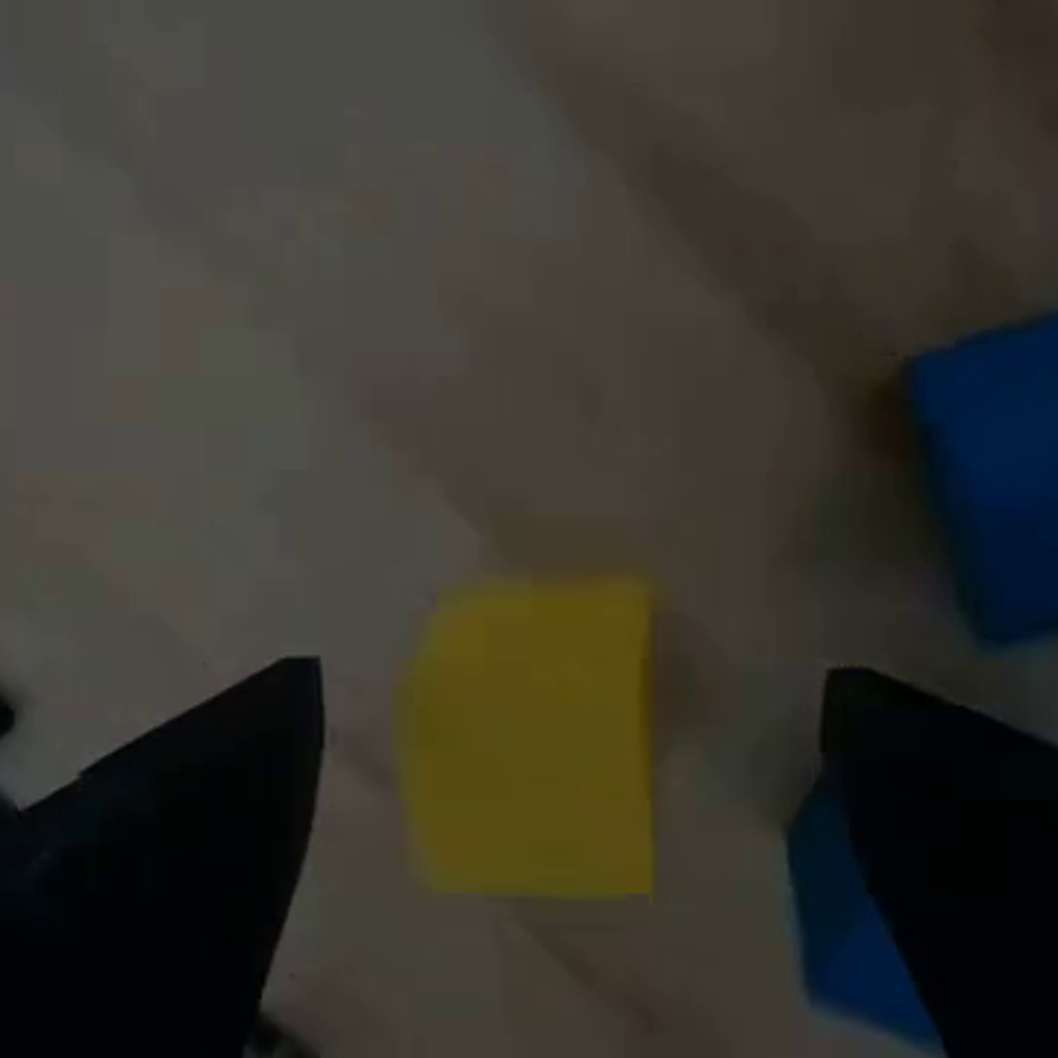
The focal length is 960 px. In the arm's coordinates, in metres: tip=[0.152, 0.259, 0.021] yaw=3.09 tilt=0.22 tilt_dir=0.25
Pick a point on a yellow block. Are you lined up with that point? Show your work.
Yellow block: pixel (533, 730)
Going straight down, the gripper lands at: (595, 668)
Offset right in the picture ≈ -0.007 m
Offset up in the picture ≈ -0.007 m
Picture right, in the arm's axes = (cos(yaw), sin(yaw)) = (cos(3.09), sin(3.09)) = (-0.999, 0.052)
Picture up, in the arm's axes = (-sin(yaw), cos(yaw)) = (-0.052, -0.999)
Move = offset right · picture right + offset up · picture up = -0.007 · (-0.999, 0.052) + (-0.007) · (-0.052, -0.999) = (0.007, 0.007) m
New position = tip + move = (0.152, 0.259) + (0.007, 0.007) = (0.159, 0.266) m
Distance to move = √(0.007² + 0.007²) = 0.010 m
Lined up (within 0.02 m)? 0.010 < 0.02, so yes
